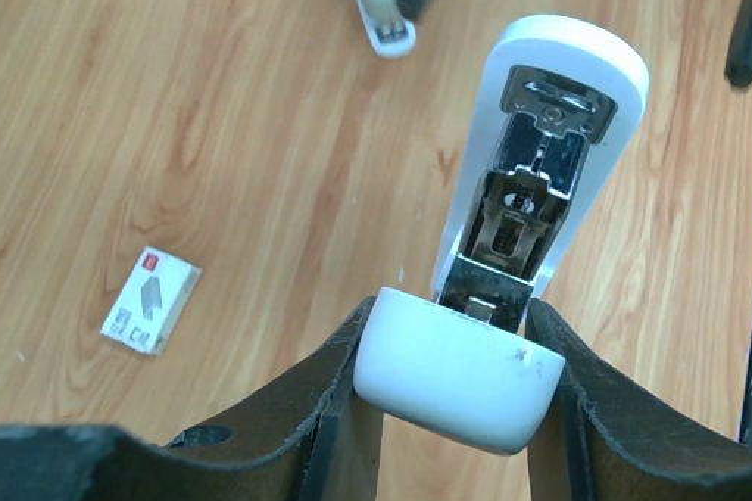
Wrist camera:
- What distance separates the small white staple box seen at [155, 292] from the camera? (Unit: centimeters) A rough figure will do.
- About 35 cm
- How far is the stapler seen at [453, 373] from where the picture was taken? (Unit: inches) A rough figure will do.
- About 4 in
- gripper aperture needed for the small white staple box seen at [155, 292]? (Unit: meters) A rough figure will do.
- About 0.03 m
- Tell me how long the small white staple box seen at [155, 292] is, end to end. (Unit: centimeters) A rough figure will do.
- About 5 cm
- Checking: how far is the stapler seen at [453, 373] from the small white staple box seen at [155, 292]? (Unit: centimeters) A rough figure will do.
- About 30 cm
